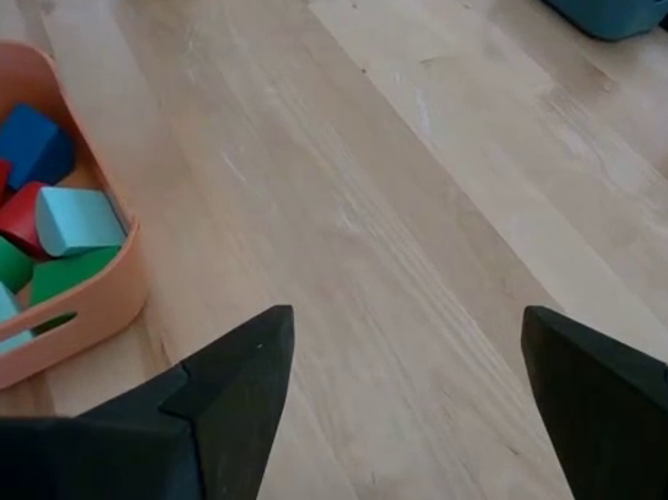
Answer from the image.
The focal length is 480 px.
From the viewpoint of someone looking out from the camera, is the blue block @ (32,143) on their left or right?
left

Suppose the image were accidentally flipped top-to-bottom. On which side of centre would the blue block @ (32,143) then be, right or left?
left

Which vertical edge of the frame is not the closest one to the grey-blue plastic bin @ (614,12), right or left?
left

